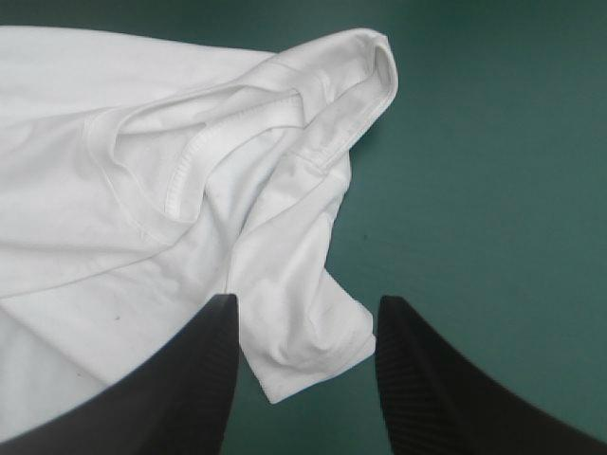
Report the depth value at the collar at x=194, y=166.
Answer:
Judging by eye, the collar at x=194, y=166 is 35.2 centimetres from the camera.
Camera-to-surface at x=269, y=437 range?
Answer:
The surface at x=269, y=437 has a depth from the camera of 32.0 centimetres.
So how far away from us is the surface at x=487, y=329 in this picture?
Answer:
The depth of the surface at x=487, y=329 is 32.9 centimetres.
